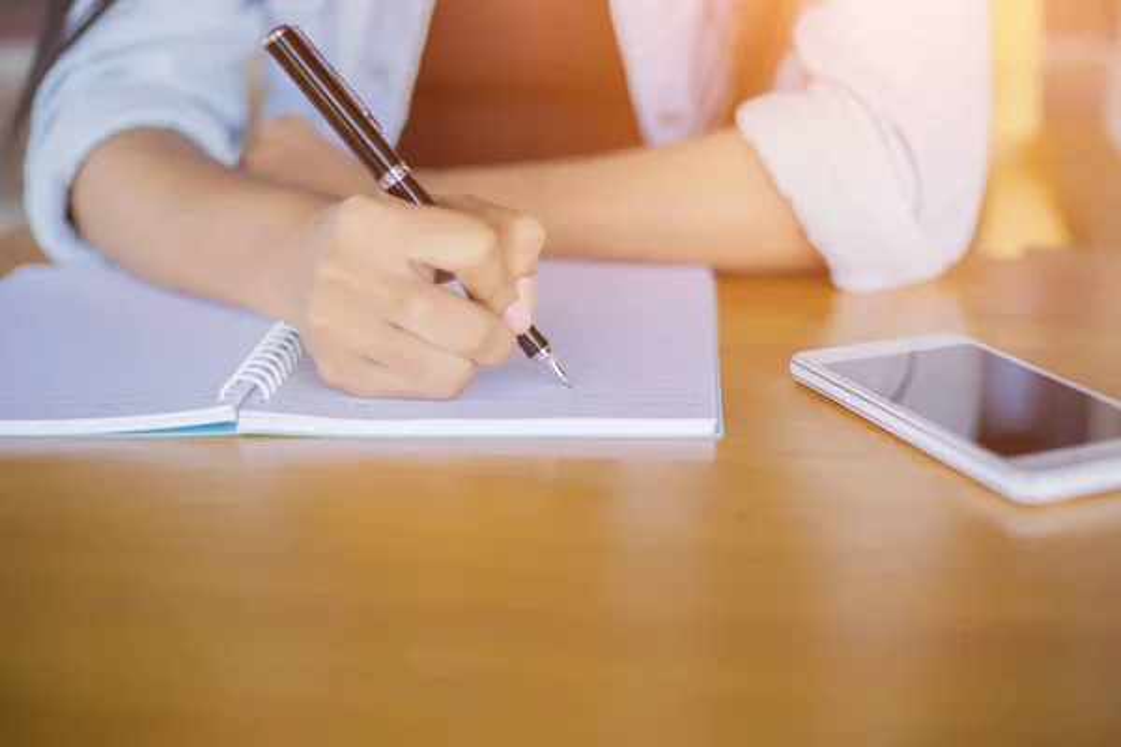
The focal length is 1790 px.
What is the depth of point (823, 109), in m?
0.651
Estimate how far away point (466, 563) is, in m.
0.439
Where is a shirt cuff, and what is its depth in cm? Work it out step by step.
Pixel: (92, 133)
Edge pixels: (25, 204), (189, 99)
Apparent size = sqrt((189 - 25)**2 + (204 - 99)**2) = 195 px
Actual size ~ 7.4 cm
Depth = focal length * actual size / apparent size = 1790 * 7.4 / 195 = 67.9 cm
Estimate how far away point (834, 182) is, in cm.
64.4
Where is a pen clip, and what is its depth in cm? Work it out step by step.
Pixel: (339, 79)
Edge pixels: (294, 27), (383, 135)
Apparent size = sqrt((383 - 294)**2 + (135 - 27)**2) = 140 px
Actual size ~ 4.3 cm
Depth = focal length * actual size / apparent size = 1790 * 4.3 / 140 = 55.0 cm
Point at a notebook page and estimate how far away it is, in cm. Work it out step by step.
Pixel: (591, 338)
Edge pixels: (243, 428), (714, 335)
Apparent size = sqrt((714 - 243)**2 + (428 - 335)**2) = 480 px
Actual size ~ 14.6 cm
Depth = focal length * actual size / apparent size = 1790 * 14.6 / 480 = 54.4 cm
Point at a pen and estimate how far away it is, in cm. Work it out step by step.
Pixel: (368, 144)
Edge pixels: (275, 28), (567, 383)
Apparent size = sqrt((567 - 275)**2 + (383 - 28)**2) = 460 px
Actual size ~ 14.0 cm
Depth = focal length * actual size / apparent size = 1790 * 14.0 / 460 = 54.5 cm
